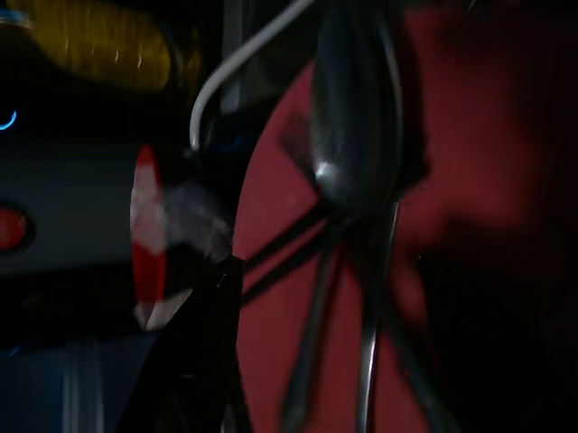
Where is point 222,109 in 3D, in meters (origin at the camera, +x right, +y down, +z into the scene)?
(-0.068, -0.104, 0.358)

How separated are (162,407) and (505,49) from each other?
0.11 metres

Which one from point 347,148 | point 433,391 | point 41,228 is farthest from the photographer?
point 41,228

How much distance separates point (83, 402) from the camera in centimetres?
32.5

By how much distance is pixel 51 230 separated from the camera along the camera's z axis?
0.31 meters

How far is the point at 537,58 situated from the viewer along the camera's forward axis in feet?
0.28

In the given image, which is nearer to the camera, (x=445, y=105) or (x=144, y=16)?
(x=445, y=105)

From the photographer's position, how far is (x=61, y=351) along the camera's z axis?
34.4 cm

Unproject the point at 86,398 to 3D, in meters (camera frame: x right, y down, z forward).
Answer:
(-0.185, 0.164, 0.328)

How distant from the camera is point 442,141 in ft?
0.34

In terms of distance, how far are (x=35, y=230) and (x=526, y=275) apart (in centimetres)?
34.8

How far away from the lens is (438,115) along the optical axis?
0.342 ft

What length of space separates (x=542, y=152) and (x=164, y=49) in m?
0.39

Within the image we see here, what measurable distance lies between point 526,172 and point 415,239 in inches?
1.41

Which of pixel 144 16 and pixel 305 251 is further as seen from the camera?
pixel 144 16

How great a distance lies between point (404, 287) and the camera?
11.6 centimetres

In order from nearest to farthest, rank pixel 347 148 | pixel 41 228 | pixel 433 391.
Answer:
pixel 433 391 < pixel 347 148 < pixel 41 228

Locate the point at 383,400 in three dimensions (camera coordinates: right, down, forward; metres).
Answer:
(0.030, 0.060, 0.119)

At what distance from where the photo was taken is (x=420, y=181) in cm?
11.1

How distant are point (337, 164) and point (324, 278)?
0.148ft

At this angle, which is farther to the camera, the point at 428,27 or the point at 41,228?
the point at 41,228

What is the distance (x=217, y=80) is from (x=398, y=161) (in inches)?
10.57

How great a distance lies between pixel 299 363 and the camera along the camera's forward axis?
15.3cm
